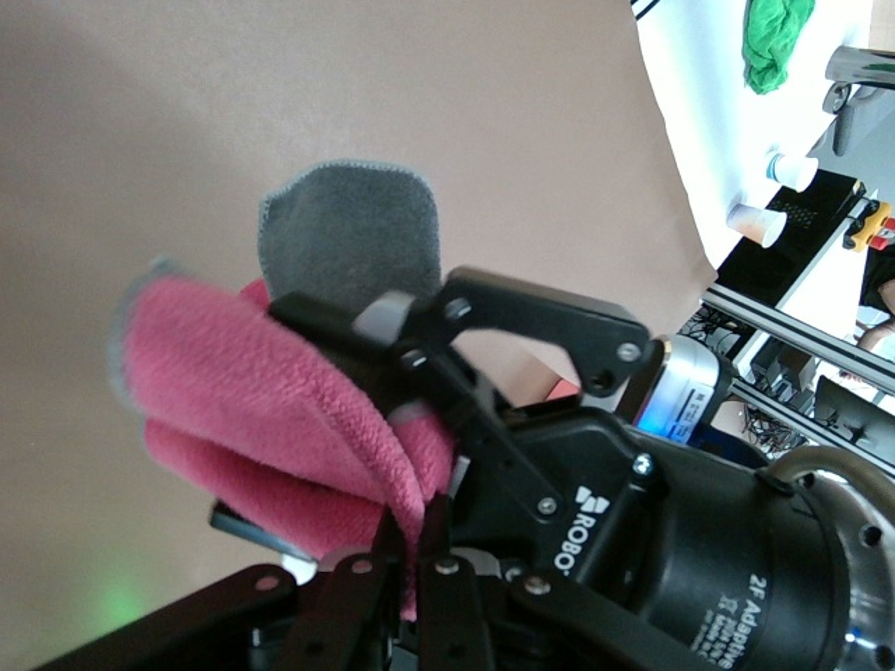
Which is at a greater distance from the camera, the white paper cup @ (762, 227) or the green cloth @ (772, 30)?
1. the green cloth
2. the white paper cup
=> 2
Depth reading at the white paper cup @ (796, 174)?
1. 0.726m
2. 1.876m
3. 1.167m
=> 3
